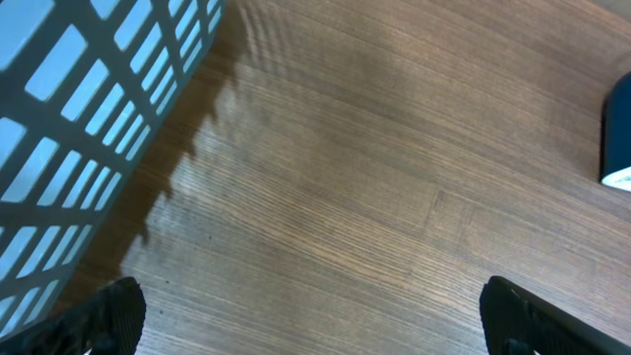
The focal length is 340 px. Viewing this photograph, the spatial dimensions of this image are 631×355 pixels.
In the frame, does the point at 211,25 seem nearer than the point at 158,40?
No

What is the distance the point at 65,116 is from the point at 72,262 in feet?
0.471

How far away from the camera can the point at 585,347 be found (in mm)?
61

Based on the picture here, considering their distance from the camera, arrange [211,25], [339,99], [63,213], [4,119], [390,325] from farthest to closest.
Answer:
[339,99] > [390,325] > [211,25] > [63,213] > [4,119]

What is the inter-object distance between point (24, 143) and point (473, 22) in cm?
38.7

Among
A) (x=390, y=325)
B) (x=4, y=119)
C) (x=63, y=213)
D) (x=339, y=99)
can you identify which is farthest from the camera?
(x=339, y=99)

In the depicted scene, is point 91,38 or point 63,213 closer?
point 91,38

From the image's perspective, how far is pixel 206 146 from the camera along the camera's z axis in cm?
28.3

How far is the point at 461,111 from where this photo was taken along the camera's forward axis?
1.080 feet

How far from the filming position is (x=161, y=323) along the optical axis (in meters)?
0.252

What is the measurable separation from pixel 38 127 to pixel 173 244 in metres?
0.158

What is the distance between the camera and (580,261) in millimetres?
317

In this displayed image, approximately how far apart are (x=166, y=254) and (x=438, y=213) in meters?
0.231

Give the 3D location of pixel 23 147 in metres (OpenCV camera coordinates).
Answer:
(-0.106, -0.011, 0.122)

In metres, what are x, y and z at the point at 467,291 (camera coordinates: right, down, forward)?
(0.132, 0.100, 0.294)

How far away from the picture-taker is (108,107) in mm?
165

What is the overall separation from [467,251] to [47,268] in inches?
12.24

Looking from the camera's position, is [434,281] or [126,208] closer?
[126,208]

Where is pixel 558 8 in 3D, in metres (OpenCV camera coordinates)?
(0.272, -0.189, 0.375)

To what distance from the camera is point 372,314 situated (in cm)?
27.8

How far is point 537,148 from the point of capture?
334 mm

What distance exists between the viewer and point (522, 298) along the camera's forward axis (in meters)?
0.079

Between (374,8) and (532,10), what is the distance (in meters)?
0.183
